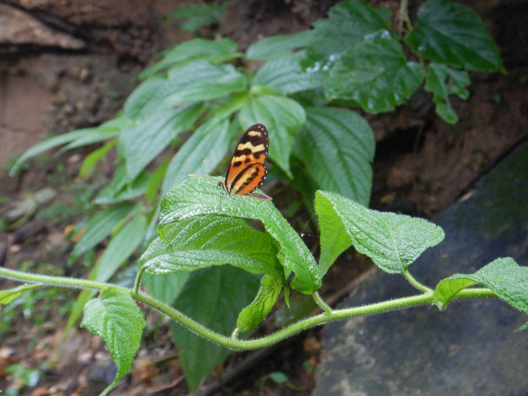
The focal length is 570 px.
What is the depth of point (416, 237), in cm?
28.5
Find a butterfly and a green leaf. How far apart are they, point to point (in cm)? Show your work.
Butterfly: at (248, 164), depth ≈ 31.6 cm
Green leaf: at (245, 208), depth ≈ 26.3 cm
Difference across the image ≈ 2.3 cm
Depth difference = 31.6 - 26.3 = 5.3 cm
Total distance = √(difference across the image² + depth difference²) = √(2.3² + 5.3²) = 5.8 cm
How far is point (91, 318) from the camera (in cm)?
25.9
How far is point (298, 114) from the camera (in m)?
0.46
